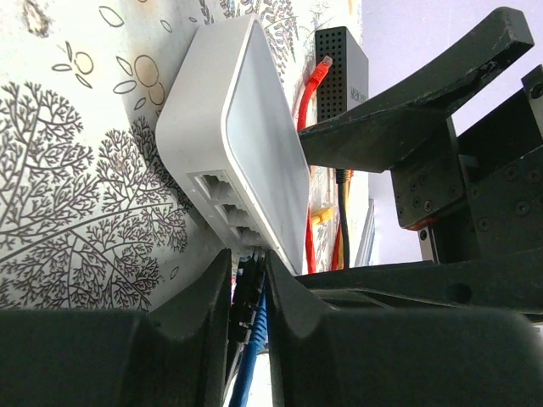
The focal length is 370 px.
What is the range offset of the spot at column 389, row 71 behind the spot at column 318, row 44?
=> 344 millimetres
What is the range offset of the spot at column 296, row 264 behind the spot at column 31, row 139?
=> 90 millimetres
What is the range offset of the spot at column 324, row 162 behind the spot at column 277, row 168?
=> 65 millimetres
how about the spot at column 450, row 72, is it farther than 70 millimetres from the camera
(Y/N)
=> Y
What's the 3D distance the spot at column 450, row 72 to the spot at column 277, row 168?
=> 90 millimetres
